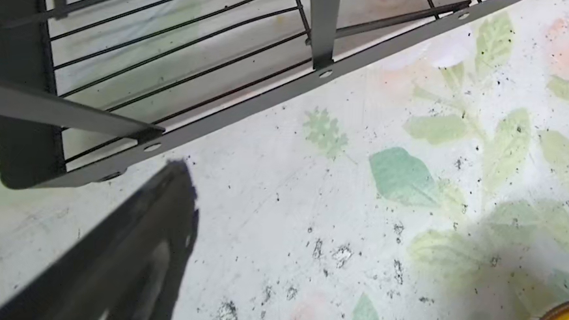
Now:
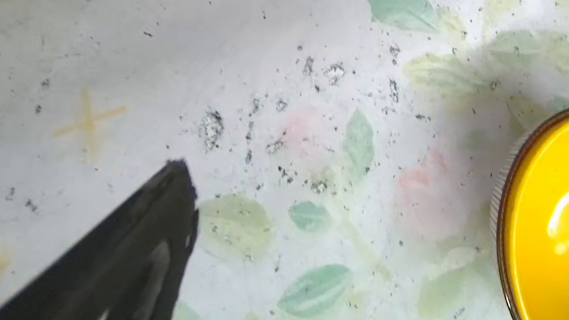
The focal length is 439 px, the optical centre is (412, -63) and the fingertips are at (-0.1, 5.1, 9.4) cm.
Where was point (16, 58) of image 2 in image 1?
[53, 252]
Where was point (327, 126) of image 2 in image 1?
[335, 313]
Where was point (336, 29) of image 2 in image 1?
[344, 208]
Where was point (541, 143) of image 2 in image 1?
out of view
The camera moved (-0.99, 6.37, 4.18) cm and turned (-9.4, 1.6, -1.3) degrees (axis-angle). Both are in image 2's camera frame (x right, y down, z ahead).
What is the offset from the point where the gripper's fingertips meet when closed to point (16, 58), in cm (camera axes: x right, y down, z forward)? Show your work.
In image 1: (53, 252)
Lens distortion: small, but non-square pixels can throw off triangulation
Depth by eye: about 22.8 cm
Right of the camera: about -20.6 cm
Down from the camera: about 5.9 cm
From the fingertips = (right, down, depth) - fingertips = (-20.6, 5.9, 22.8) - (-0.1, 5.1, 9.4) = (-20.5, 0.8, 13.4) cm
Between the fingers? no
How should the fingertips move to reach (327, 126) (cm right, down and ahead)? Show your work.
In image 1: (335, 313)
Lens distortion: small, but non-square pixels can throw off triangulation
Depth by eye: about 25.1 cm
Right of the camera: about -4.8 cm
Down from the camera: about 10.1 cm
From the fingertips = (right, down, depth) - fingertips = (-4.8, 10.1, 25.1) - (-0.1, 5.1, 9.4) = (-4.7, 5.0, 15.7) cm
Between the fingers? no
